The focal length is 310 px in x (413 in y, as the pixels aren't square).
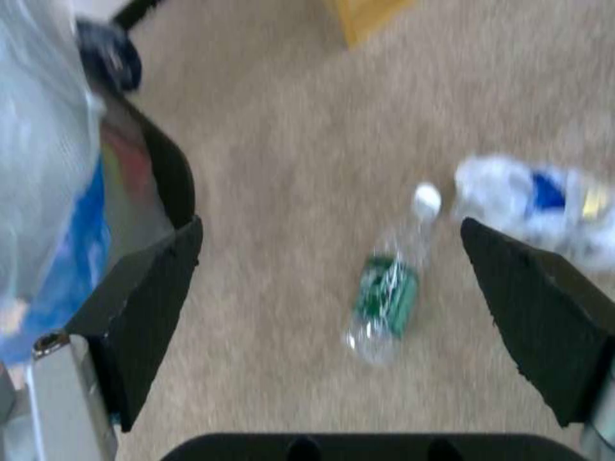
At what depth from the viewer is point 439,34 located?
48.2 cm

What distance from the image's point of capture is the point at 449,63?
456 mm

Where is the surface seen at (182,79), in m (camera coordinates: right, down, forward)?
(-0.314, -0.286, 0.775)

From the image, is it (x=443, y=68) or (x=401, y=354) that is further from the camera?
(x=443, y=68)

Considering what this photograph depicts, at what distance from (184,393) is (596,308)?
0.481 meters

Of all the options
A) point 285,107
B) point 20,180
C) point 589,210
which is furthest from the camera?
point 285,107

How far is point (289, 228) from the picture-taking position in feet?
1.570

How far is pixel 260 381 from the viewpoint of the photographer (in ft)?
1.348

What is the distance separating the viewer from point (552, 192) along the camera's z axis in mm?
294

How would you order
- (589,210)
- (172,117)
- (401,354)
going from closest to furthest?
(589,210) → (401,354) → (172,117)

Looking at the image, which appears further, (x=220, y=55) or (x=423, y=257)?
(x=220, y=55)

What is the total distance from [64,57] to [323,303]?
320 millimetres

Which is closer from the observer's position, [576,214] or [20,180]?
[20,180]

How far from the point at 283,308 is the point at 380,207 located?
0.560ft

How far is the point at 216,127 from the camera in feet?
2.118

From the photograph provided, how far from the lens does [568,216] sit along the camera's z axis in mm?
287

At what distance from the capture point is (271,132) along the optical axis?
0.571m

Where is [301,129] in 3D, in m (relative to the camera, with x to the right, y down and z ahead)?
(-0.012, -0.133, 0.541)

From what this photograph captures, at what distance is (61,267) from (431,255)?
1.188 feet

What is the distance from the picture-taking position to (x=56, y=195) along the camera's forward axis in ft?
0.714

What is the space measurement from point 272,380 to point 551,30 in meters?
0.507

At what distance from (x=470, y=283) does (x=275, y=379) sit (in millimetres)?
253

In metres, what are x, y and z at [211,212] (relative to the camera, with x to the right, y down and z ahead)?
(-0.176, -0.025, 0.562)
